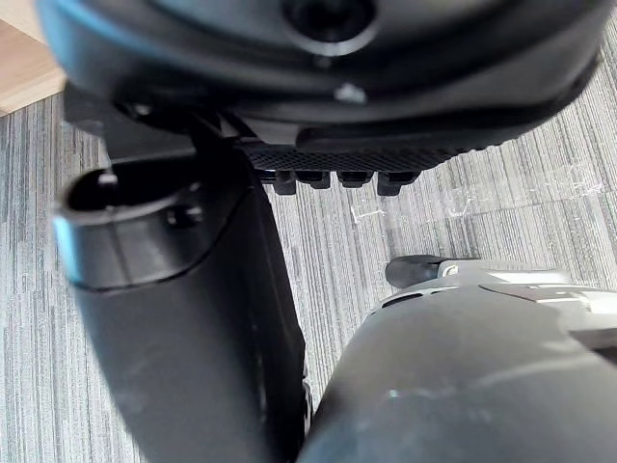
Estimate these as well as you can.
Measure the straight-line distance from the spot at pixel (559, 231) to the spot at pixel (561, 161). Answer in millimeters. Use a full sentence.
The spot at pixel (559, 231) and the spot at pixel (561, 161) are 138 millimeters apart.
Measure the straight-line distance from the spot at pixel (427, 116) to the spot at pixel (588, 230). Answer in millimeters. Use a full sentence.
The spot at pixel (427, 116) and the spot at pixel (588, 230) are 678 millimeters apart.
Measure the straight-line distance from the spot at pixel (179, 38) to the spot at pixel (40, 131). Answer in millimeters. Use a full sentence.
The spot at pixel (179, 38) and the spot at pixel (40, 131) are 1301 millimeters apart.
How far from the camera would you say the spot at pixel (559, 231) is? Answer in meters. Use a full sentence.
The camera is separated from the spot at pixel (559, 231) by 0.553 meters.
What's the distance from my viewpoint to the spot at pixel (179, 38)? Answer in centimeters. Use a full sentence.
Along the camera's viewing axis, the spot at pixel (179, 38) is 4.7 centimeters out.
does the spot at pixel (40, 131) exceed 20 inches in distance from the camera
yes
